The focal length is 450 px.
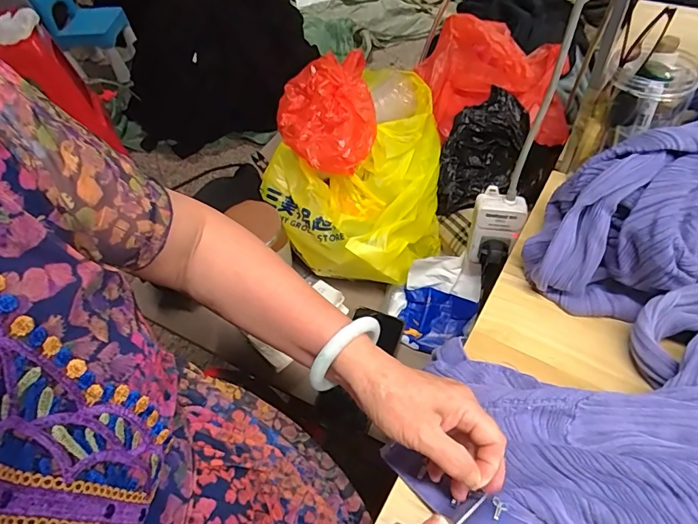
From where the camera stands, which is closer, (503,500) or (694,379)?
(503,500)

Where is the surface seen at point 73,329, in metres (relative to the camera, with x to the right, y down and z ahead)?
(-0.148, 0.036, 0.242)

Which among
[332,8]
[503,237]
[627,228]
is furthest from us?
[332,8]

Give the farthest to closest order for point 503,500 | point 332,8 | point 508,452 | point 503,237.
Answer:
point 332,8
point 503,237
point 508,452
point 503,500

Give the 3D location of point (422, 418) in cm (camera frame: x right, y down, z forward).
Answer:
(5.0, 10.6, 30.6)

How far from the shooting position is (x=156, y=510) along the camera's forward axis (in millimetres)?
313

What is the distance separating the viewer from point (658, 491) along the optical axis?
310mm

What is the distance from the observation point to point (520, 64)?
0.745m

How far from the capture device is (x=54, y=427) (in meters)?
0.230

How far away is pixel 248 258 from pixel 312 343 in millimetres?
88

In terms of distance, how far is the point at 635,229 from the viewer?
0.400m

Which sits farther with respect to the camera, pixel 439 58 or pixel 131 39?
pixel 131 39

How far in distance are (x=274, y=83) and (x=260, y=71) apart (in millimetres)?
86

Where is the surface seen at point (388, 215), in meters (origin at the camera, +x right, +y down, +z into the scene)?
(0.057, -0.067, 0.647)

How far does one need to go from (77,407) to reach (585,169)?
1.491 ft

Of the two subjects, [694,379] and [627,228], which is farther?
[627,228]

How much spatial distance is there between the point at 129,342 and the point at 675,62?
1.831ft

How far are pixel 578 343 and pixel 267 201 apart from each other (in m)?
0.459

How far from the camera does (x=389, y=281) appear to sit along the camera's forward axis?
0.647m

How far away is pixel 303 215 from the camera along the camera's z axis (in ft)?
2.103

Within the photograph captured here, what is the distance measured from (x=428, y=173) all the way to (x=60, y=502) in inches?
23.48

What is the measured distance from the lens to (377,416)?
1.029 ft

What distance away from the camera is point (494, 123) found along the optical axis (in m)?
0.699
